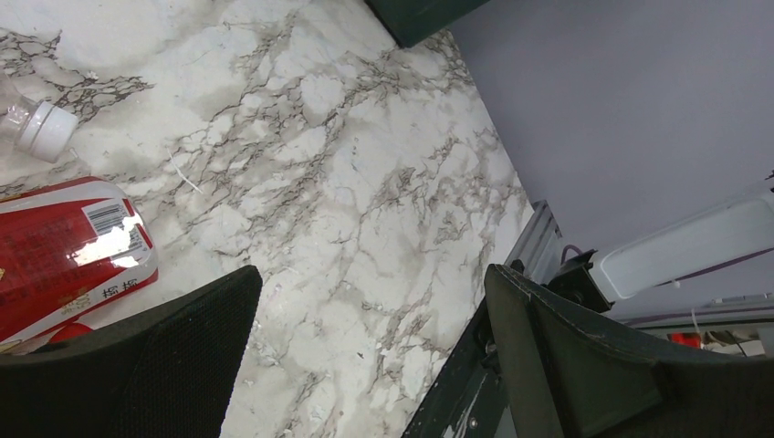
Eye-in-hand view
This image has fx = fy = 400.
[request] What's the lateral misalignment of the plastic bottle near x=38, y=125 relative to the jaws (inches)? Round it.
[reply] left 7 inches
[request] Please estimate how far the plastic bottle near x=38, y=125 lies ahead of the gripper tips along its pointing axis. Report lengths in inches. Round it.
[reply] about 3 inches
